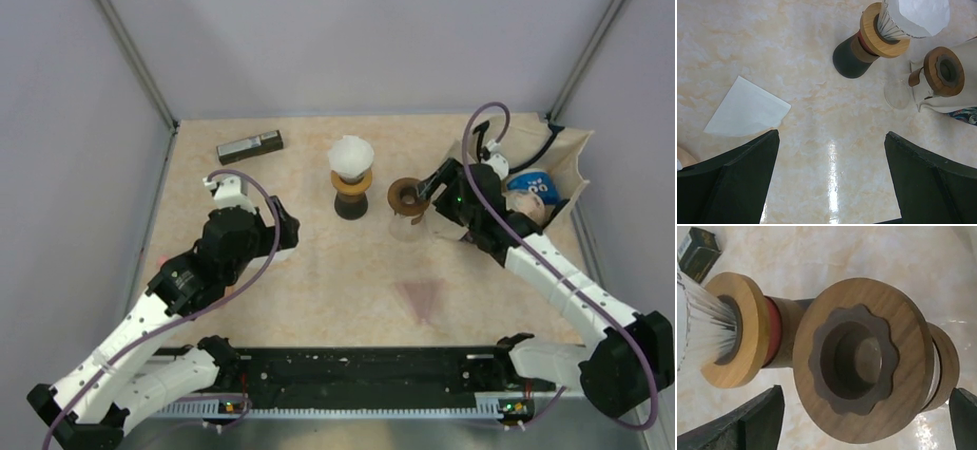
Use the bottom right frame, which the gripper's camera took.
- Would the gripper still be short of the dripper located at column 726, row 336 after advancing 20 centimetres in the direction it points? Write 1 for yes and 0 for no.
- 0
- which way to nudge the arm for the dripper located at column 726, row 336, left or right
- left
